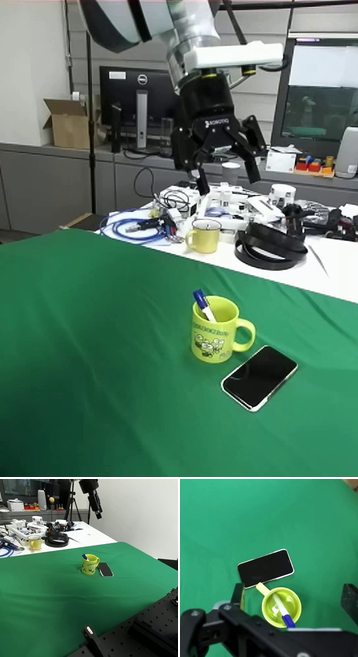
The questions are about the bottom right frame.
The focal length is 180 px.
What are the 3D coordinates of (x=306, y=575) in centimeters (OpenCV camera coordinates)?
(10.1, 2.2, 49.7)

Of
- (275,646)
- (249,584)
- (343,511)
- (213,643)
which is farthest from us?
(343,511)

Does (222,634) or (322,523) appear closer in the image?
(222,634)

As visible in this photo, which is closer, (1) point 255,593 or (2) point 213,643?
(2) point 213,643

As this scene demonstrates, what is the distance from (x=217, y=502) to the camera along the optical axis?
0.56 meters

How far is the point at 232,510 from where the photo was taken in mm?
549

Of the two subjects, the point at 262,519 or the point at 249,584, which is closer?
the point at 249,584

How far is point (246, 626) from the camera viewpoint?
89mm

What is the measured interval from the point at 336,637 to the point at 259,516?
0.49 meters

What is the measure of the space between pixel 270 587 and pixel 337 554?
0.20 metres

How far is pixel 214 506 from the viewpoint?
555mm

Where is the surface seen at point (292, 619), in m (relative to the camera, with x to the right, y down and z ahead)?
(0.052, 0.114, 0.408)

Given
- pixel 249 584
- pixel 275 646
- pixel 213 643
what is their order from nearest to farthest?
pixel 275 646 → pixel 213 643 → pixel 249 584

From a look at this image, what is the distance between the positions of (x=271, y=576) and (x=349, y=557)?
0.22 m

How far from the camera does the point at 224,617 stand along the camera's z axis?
106mm

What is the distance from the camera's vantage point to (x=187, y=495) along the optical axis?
56.8 centimetres

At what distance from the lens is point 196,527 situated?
54.6 cm

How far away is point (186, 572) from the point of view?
0.52 metres

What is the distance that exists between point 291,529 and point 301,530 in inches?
1.04

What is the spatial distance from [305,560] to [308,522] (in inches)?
4.41

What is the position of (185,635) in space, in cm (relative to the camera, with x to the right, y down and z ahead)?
(-4.1, 3.3, 8.7)

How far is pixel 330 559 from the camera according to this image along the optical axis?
0.50 meters

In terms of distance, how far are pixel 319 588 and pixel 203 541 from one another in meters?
0.36
